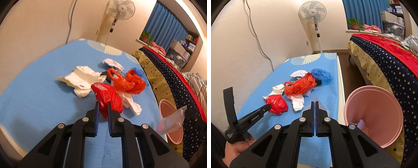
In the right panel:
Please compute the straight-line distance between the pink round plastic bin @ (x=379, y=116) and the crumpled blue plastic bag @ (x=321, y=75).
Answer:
359 mm
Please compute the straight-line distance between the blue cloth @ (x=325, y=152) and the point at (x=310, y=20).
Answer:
1504 mm
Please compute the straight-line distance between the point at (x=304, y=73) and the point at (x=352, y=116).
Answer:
340 mm
